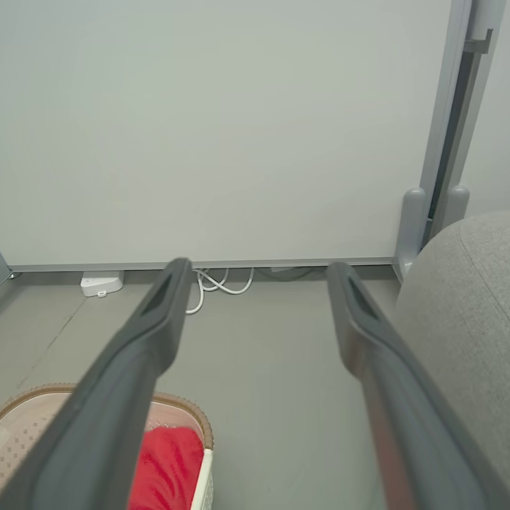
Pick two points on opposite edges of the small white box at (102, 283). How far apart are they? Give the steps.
Physical size ≈ 9.9 cm
Endpoints: (80, 284), (122, 283)
Size in the image = √((122 - 80)² + (284 - 283)²) = 42 px
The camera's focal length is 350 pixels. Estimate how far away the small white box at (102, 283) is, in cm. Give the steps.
Distance = focal length · physical size / size in the image = 350 · 9.9 / 42 = 82.5 cm
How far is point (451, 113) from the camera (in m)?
0.57
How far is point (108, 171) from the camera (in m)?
0.67
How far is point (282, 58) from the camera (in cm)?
54.0
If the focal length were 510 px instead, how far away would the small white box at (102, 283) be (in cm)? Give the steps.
Distance = focal length · physical size / size in the image = 510 · 9.9 / 42 = 120.2 cm
